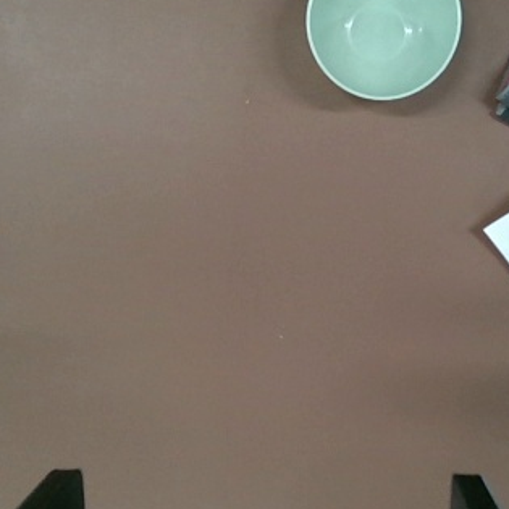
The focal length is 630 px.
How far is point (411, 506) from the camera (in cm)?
61.3
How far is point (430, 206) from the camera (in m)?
0.561
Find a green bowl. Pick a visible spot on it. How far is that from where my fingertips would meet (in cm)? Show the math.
Where the fingertips would meet: pixel (273, 490), depth: about 16.4 cm
Green bowl: pixel (383, 10), depth: about 52.0 cm
Forward = object depth - fingertip depth = 52.0 - 16.4 = 35.6 cm
Right of the fingertips: about 6.9 cm
Down from the fingertips: about -27.0 cm
Total distance = sqrt(forward^2 + right^2 + down^2) = sqrt(35.6^2 + 6.9^2 + (-27.0)^2) = 45.2 cm
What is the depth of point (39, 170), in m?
0.555
